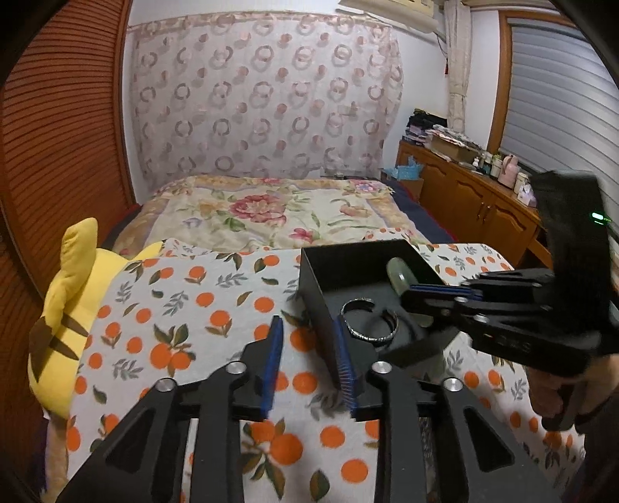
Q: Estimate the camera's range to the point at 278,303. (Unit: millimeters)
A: Around 249 mm.
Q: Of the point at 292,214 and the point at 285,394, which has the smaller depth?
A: The point at 285,394.
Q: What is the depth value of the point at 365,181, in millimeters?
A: Around 1408 mm.
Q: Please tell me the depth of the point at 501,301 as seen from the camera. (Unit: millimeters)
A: Around 143 mm.
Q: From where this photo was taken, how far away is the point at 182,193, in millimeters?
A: Around 1009 mm.
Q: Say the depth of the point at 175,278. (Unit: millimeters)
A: Around 260 mm.
